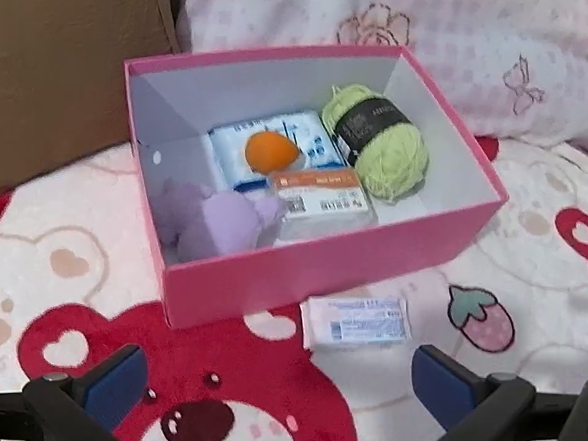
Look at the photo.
[request] Point to the purple plush, then give the depth in m.
[reply] (219,227), 0.366 meters
[request] Give the pixel coordinates of the green yarn ball.
[reply] (385,150)
[request] Find the small pink-white tissue packet. Give the pixel, then the depth in m.
[reply] (357,324), 0.367 meters
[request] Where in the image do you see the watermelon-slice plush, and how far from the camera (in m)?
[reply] not in this picture
[request] How wide is the orange egg-shaped sponge where the fingers would close on it, in m?
[reply] 0.043
